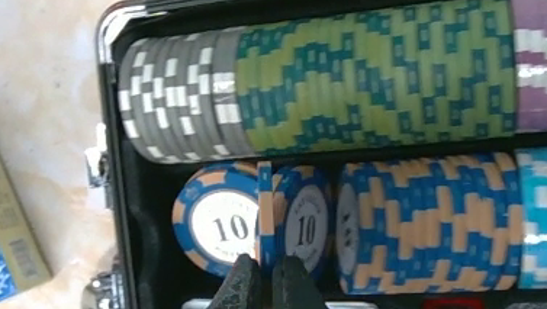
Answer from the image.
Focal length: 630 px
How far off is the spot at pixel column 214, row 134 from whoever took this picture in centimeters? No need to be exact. 18
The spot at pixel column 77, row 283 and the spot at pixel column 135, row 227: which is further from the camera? spot at pixel column 77, row 283
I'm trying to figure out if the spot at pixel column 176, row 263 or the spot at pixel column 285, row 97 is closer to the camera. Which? spot at pixel column 285, row 97
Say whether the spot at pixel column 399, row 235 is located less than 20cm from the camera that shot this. Yes
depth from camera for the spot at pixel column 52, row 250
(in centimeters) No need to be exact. 25
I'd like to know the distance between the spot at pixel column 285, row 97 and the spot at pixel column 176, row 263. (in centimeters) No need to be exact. 7
